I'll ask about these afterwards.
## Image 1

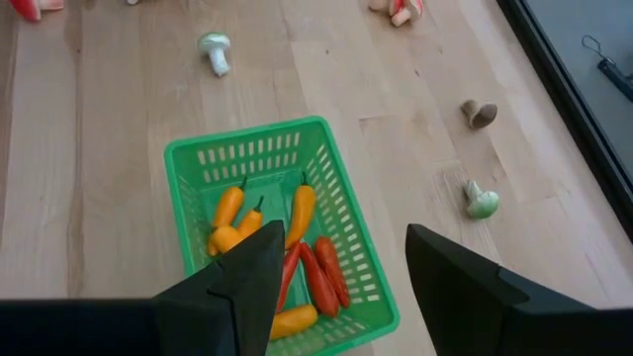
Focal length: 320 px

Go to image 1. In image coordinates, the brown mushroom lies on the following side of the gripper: right.
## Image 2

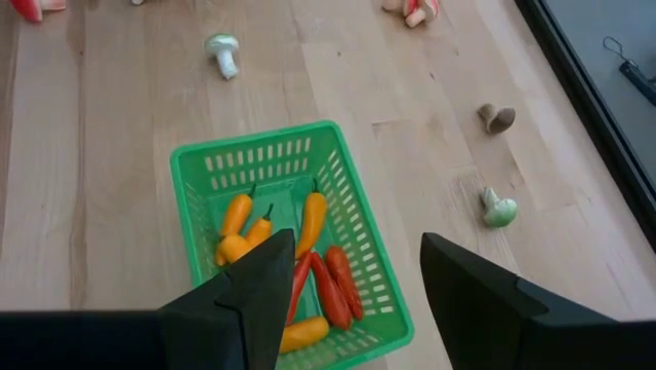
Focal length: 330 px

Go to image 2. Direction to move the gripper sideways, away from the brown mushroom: left.
